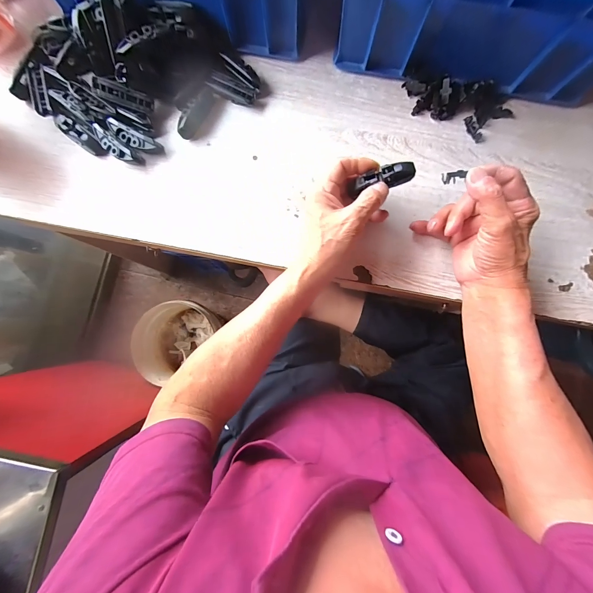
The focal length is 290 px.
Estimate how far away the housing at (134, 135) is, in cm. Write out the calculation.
Opposite edges: (106, 125), (163, 152)
True span ≈ 8.1 cm
Span in pixels = √((163 − 106)² + (152 − 125)²) = 63 px
Depth = focal length × true span ÷ span in pixels = 290 × 8.1 ÷ 63 = 37.3 cm
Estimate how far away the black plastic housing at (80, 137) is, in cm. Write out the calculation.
Opposite edges: (54, 116), (106, 155)
True span ≈ 8.4 cm
Span in pixels = √((106 − 54)² + (155 − 116)²) = 65 px
Depth = focal length × true span ÷ span in pixels = 290 × 8.4 ÷ 65 = 37.5 cm
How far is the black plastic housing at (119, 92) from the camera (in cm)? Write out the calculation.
Opposite edges: (91, 82), (154, 109)
True span ≈ 8.5 cm
Span in pixels = √((154 − 91)² + (109 − 82)²) = 69 px
Depth = focal length × true span ÷ span in pixels = 290 × 8.5 ÷ 69 = 35.7 cm
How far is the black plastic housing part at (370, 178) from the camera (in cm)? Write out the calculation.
Opposite edges: (347, 189), (415, 168)
True span ≈ 7.7 cm
Span in pixels = √((415 − 347)² + (189 − 168)²) = 71 px
Depth = focal length × true span ÷ span in pixels = 290 × 7.7 ÷ 71 = 31.5 cm
